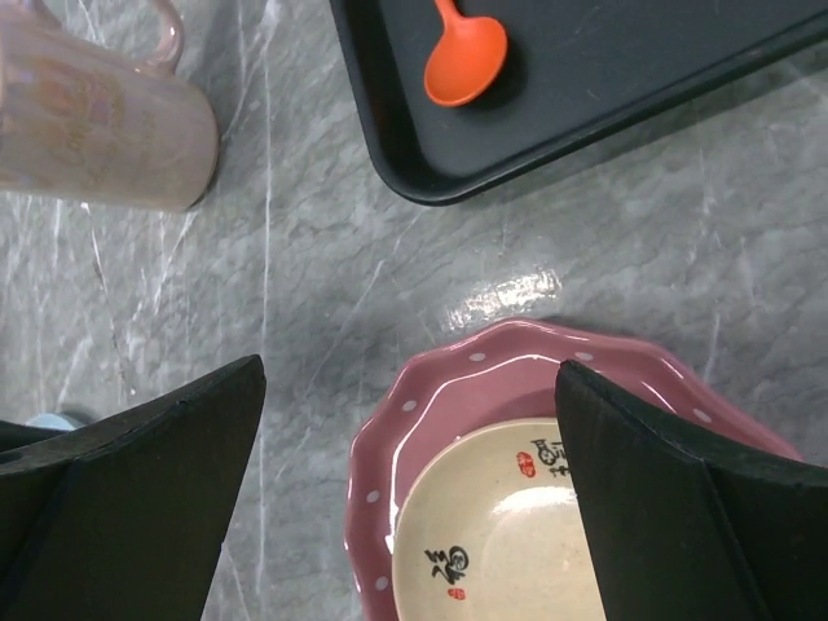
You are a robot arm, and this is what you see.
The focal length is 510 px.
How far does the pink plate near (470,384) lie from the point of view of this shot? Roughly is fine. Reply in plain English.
225 mm.
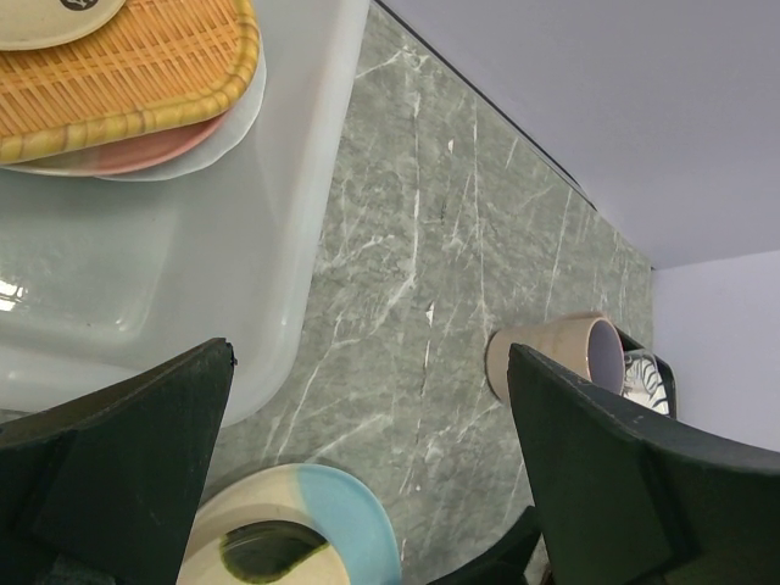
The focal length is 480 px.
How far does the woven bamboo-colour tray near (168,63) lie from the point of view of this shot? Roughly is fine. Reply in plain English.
242 mm.
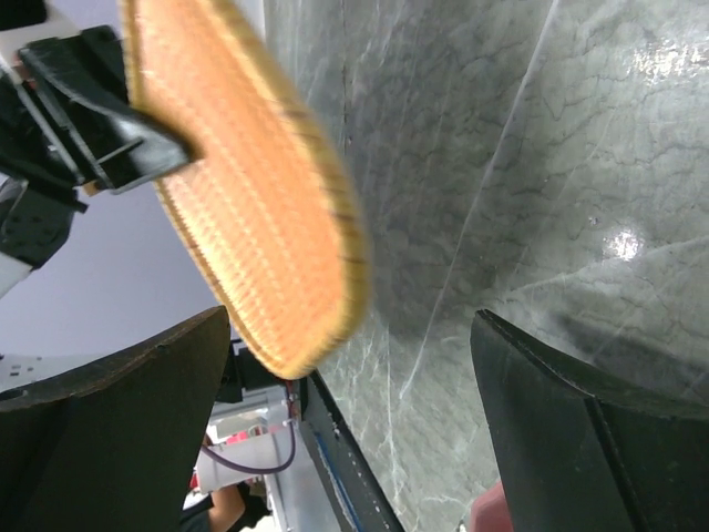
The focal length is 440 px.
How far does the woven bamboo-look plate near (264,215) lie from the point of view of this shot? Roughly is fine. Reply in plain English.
215 mm.
